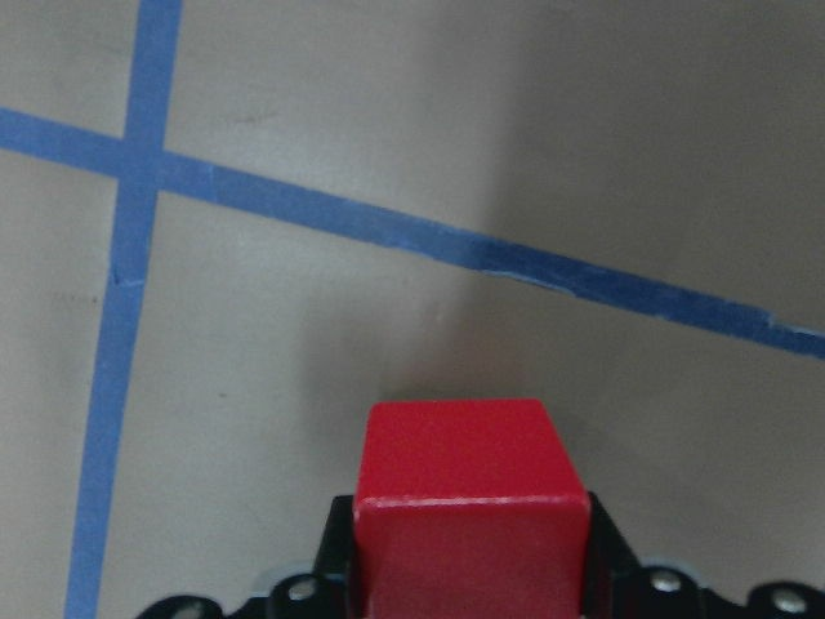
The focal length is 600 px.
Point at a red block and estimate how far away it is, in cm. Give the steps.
Position in the image: (473, 506)
Edge pixels: (355, 509), (588, 509)
Size in pixels = 588 − 355 = 233 px
Physical size ≈ 4.9 cm
Depth = focal length × physical size / size in pixels = 600 × 4.9 / 233 = 12.6 cm
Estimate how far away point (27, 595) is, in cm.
19.5
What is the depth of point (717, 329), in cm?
17.4
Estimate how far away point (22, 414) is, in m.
0.176
